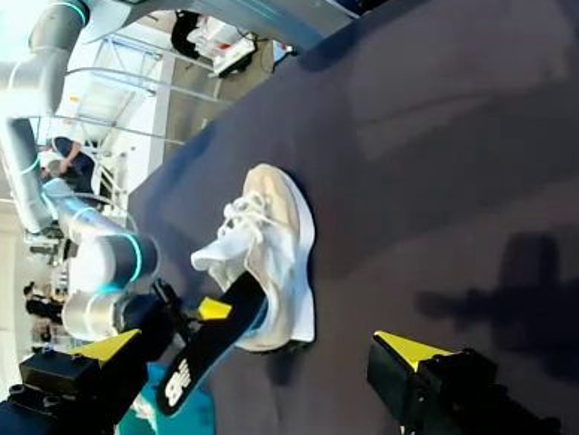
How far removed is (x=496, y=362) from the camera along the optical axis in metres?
0.258

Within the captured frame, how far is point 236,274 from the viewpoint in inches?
16.78

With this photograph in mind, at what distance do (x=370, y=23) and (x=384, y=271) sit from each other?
1.245 feet

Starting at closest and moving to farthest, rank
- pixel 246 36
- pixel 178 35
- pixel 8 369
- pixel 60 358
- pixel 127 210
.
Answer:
1. pixel 60 358
2. pixel 127 210
3. pixel 246 36
4. pixel 178 35
5. pixel 8 369

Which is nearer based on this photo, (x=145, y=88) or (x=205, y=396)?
(x=205, y=396)

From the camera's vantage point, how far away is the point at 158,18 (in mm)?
2433

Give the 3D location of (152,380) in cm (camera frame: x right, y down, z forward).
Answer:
(-33.7, 41.6, 67.1)

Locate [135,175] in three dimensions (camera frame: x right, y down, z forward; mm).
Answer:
(-1685, -464, 3153)

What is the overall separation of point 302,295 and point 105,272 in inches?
13.94

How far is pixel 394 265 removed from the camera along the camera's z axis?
0.369 metres

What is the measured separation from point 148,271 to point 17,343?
747.6cm

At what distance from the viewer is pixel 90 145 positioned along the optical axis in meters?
4.190

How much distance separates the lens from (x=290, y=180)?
18.88 inches

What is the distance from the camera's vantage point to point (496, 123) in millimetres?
292

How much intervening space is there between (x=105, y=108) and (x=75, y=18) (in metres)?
3.773

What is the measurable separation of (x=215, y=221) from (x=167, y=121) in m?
2.818

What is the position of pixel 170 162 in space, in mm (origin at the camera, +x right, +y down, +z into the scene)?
(-356, -168, 898)

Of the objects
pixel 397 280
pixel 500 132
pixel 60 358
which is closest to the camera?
pixel 60 358

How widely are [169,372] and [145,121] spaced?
11.084 feet

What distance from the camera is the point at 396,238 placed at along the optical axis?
374 mm

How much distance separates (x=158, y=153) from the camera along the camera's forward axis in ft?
9.712

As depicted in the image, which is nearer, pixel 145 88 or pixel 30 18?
pixel 30 18

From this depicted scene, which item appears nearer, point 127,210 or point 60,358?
point 60,358
